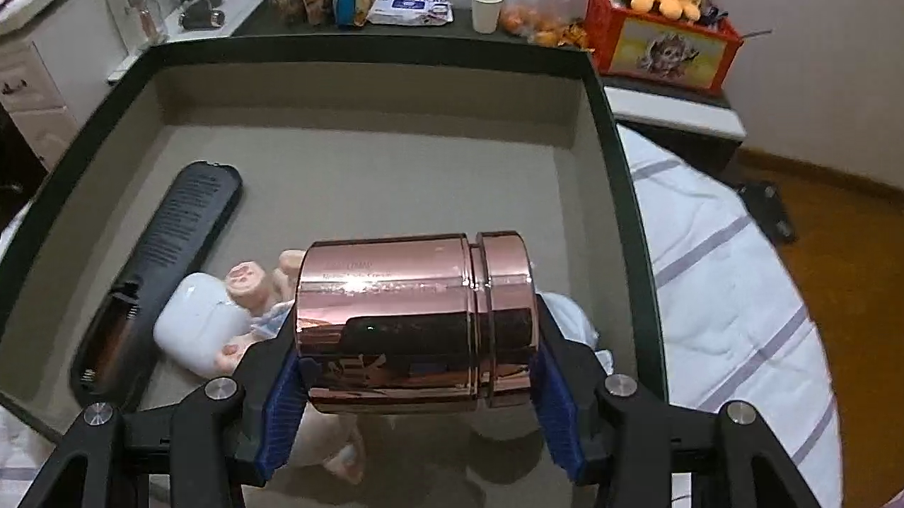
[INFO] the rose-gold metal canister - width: 5.3cm
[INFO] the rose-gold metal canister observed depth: 9.1cm
